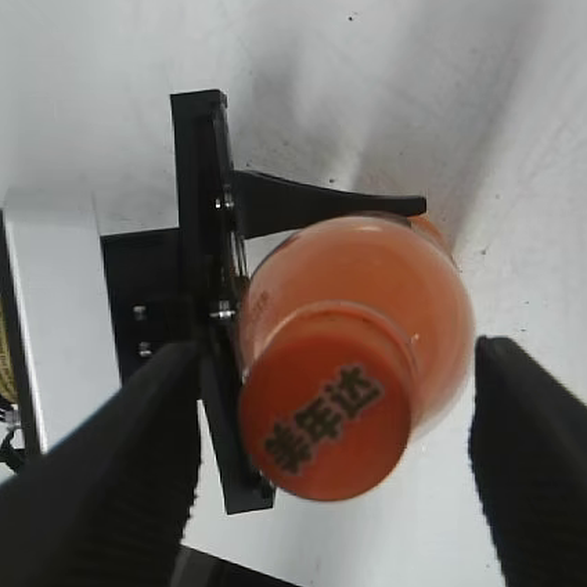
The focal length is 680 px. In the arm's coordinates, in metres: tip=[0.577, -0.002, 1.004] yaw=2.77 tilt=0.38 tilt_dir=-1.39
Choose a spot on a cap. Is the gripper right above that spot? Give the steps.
Cap: at (327, 393)
Going straight down, the gripper lands at: (337, 394)
Gap right in the picture: about 0.001 m
Gap up in the picture: about 0.004 m
Picture right, in the arm's axes = (cos(yaw), sin(yaw)) = (cos(2.77), sin(2.77)) = (-0.932, 0.363)
Picture up, in the arm's axes = (-sin(yaw), cos(yaw)) = (-0.363, -0.932)
Move = gap right * picture right + gap up * picture up = 0.001 * (-0.932, 0.363) + 0.004 * (-0.363, -0.932) = (-0.002, -0.003) m
New position = tip + move = (0.577, -0.002) + (-0.002, -0.003) = (0.575, -0.005) m
Distance to move = sqrt((-0.002)^2 + (-0.003)^2) = 0.004 m
Lined up (within 0.02 m)? 0.004 < 0.02, so yes
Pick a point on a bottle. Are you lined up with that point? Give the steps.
Bottle: at (357, 317)
Going straight down, the gripper lands at: (337, 394)
Gap right in the picture: about 0.003 m
Gap up in the picture: about 0.013 m
Picture right, in the arm's axes = (cos(yaw), sin(yaw)) = (cos(2.77), sin(2.77)) = (-0.932, 0.363)
Picture up, in the arm's axes = (-sin(yaw), cos(yaw)) = (-0.363, -0.932)
Move = gap right * picture right + gap up * picture up = 0.003 * (-0.932, 0.363) + 0.013 * (-0.363, -0.932) = (-0.008, -0.011) m
New position = tip + move = (0.577, -0.002) + (-0.008, -0.011) = (0.569, -0.013) m
Distance to move = sqrt((-0.008)^2 + (-0.011)^2) = 0.014 m
Lined up (within 0.02 m)? 0.014 < 0.02, so yes
